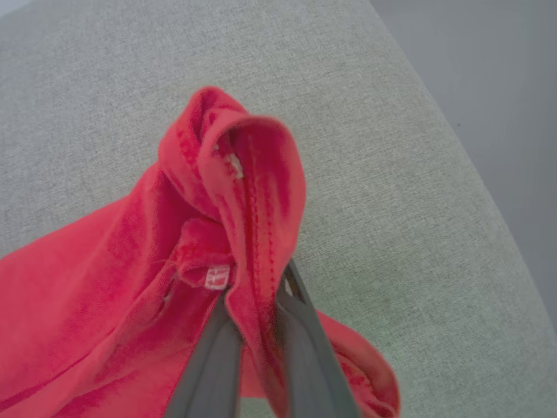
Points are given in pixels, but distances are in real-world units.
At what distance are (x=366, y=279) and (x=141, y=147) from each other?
171 mm

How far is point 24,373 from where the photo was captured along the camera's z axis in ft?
0.49

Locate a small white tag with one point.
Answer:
[217,277]

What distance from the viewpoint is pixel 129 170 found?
18.5 centimetres

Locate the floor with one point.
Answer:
(528, 174)

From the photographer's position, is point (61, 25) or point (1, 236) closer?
point (1, 236)

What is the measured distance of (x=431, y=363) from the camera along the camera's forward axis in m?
0.16

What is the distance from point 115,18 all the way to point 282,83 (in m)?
0.16

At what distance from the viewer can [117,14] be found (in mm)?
231

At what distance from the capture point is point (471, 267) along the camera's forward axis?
0.535ft

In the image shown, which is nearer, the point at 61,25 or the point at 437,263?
the point at 437,263

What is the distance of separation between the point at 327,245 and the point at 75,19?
288 mm

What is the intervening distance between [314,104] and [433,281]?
0.14 meters

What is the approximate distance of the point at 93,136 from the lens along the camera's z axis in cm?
19.3

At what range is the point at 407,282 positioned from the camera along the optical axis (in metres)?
0.17

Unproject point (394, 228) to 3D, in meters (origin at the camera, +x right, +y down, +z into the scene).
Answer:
(0.071, 0.012, 0.179)

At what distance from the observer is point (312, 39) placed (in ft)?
0.70

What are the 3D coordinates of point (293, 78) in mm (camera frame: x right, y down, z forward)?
(11, -94, 206)
